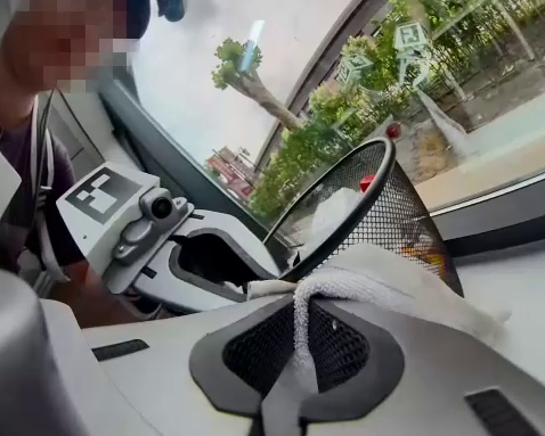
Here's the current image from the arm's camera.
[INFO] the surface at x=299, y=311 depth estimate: 9.7 centimetres
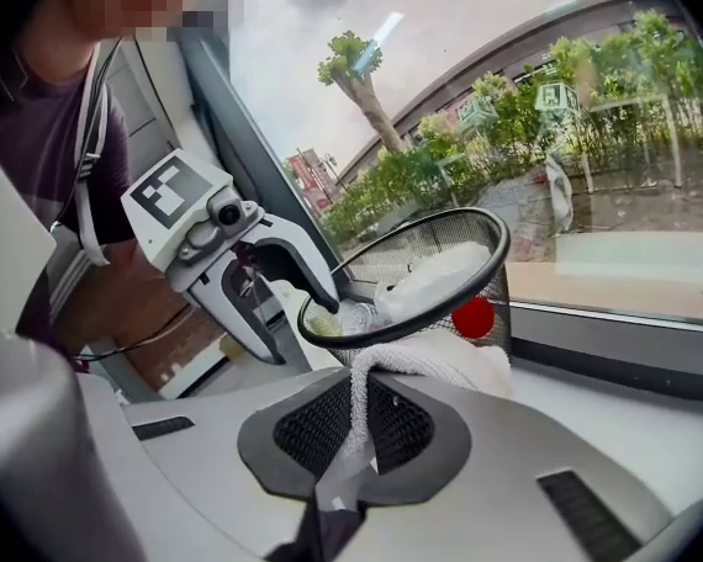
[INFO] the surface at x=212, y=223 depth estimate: 11.9 centimetres
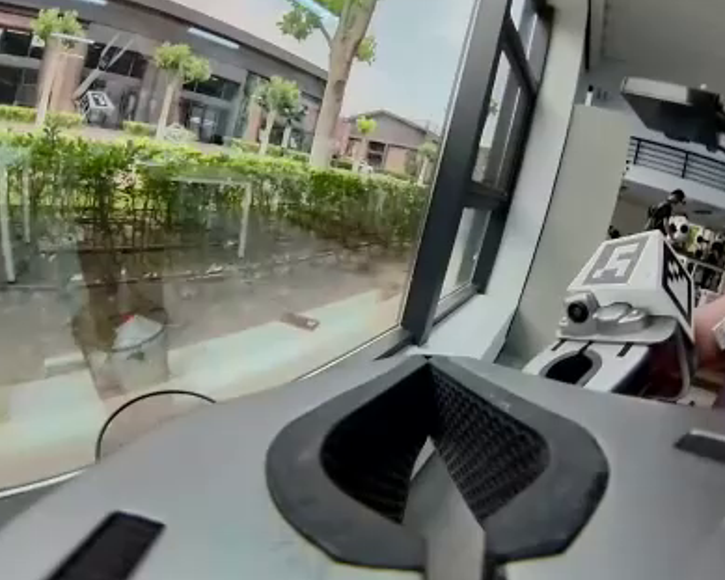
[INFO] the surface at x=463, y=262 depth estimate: 158.6 centimetres
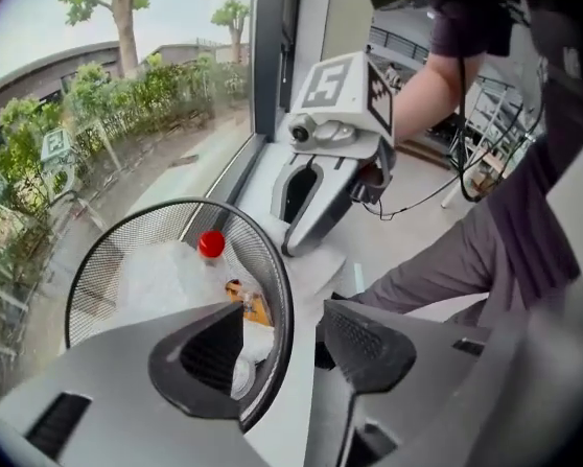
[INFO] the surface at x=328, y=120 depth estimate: 11.5 centimetres
